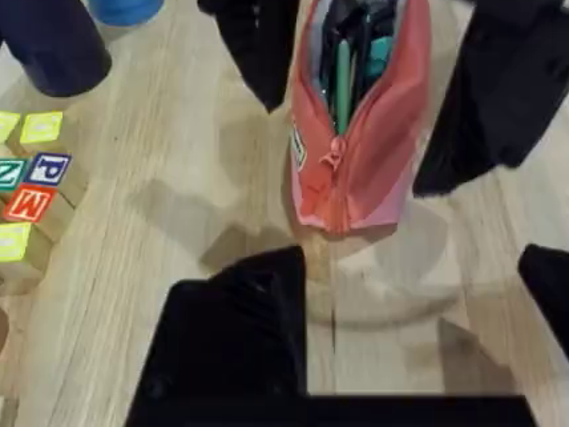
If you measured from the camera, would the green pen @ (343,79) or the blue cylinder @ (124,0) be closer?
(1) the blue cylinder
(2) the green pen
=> 2
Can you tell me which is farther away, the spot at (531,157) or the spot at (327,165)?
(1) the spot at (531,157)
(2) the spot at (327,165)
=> 1
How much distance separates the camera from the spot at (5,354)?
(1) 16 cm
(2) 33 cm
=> 2
